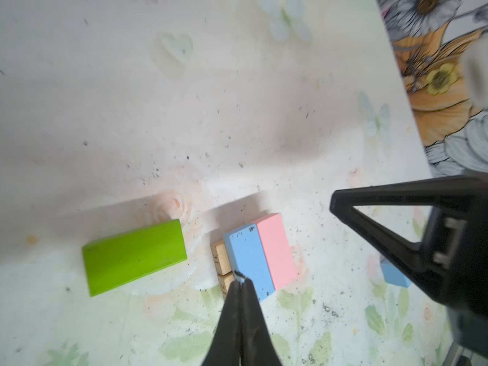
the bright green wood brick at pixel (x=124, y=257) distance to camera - 13.5 cm
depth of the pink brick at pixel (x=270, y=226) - 19.5 cm
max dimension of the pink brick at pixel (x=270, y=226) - 6.3 cm
